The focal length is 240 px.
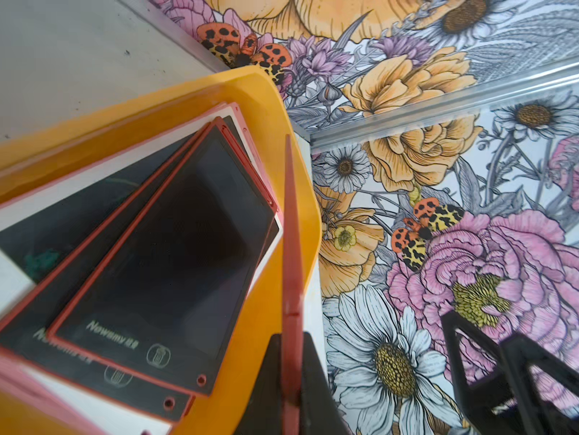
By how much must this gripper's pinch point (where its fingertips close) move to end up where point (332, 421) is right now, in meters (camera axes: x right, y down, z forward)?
(0.009, -0.003, -0.038)

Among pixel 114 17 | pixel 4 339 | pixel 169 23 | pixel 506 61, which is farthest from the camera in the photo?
pixel 506 61

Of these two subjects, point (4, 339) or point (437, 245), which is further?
point (437, 245)

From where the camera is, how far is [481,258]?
1.573ft

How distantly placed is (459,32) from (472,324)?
36.5cm

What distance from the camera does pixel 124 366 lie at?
17.3 cm

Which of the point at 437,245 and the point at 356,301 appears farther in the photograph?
the point at 356,301

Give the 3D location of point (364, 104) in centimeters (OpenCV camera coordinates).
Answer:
(16.0, -22.6, 51.1)

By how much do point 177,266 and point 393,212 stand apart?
0.49m

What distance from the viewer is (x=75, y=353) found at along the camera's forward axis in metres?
0.15

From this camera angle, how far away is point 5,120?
0.15 m

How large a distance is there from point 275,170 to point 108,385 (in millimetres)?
271

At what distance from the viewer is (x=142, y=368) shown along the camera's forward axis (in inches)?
7.20

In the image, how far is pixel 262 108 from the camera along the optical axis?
314mm

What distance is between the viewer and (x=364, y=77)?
420mm

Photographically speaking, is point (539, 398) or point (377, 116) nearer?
point (539, 398)

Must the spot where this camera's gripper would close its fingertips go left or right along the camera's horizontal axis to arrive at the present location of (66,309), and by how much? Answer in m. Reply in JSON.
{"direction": "left", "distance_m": 0.135}

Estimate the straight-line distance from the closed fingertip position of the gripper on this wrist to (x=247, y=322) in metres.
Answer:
0.21

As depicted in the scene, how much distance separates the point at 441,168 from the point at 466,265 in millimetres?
195

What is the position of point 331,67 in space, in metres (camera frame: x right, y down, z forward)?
(0.068, -0.230, 0.390)

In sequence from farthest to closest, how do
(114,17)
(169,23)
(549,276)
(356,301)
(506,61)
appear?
(356,301), (549,276), (506,61), (169,23), (114,17)

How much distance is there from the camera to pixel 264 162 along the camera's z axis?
34.9cm

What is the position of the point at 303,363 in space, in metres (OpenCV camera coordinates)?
(0.004, 0.042, 0.077)

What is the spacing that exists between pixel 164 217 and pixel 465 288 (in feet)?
1.83

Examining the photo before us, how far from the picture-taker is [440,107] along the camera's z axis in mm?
502

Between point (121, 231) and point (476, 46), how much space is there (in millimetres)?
521

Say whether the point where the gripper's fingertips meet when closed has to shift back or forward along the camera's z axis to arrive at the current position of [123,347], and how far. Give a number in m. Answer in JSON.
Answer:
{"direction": "forward", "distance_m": 0.078}
